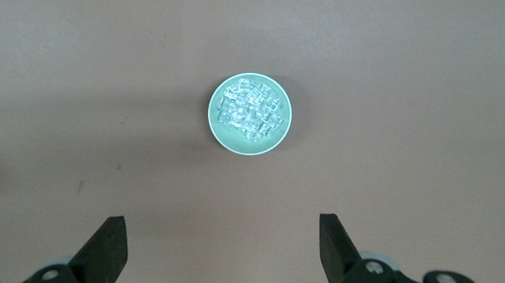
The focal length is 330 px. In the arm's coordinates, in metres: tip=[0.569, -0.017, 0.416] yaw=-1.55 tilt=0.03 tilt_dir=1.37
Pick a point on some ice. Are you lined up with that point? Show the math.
Ice: pixel (250, 113)
Going straight down, the gripper lands at: (243, 111)
Error right in the image ~ 0.011 m
Error up in the image ~ -0.003 m
Image right, in the arm's axes = (cos(yaw), sin(yaw)) = (cos(-1.55), sin(-1.55)) = (0.021, -1.000)
Image up, in the arm's axes = (-sin(yaw), cos(yaw)) = (1.000, 0.021)
Move = error right * image right + error up * image up = 0.011 * (0.021, -1.000) + (-0.003) * (1.000, 0.021) = (-0.003, -0.011) m
Target = tip + move = (0.569, -0.017) + (-0.003, -0.011) = (0.566, -0.028) m
Distance to move = sqrt((-0.003)**2 + (-0.011)**2) = 0.011 m
Lined up (within 0.02 m)? 0.011 < 0.02, so yes
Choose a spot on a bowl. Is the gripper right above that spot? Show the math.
Bowl: pixel (215, 128)
Going straight down, the gripper lands at: (243, 111)
Error right in the image ~ -0.048 m
Error up in the image ~ -0.026 m
Image right, in the arm's axes = (cos(yaw), sin(yaw)) = (cos(-1.55), sin(-1.55)) = (0.021, -1.000)
Image up, in the arm's axes = (-sin(yaw), cos(yaw)) = (1.000, 0.021)
Move = error right * image right + error up * image up = -0.048 * (0.021, -1.000) + (-0.026) * (1.000, 0.021) = (-0.027, 0.047) m
Target = tip + move = (0.569, -0.017) + (-0.027, 0.047) = (0.542, 0.030) m
Distance to move = sqrt((-0.027)**2 + 0.047**2) = 0.054 m
Lined up (within 0.02 m)? 0.054 >= 0.02, so no
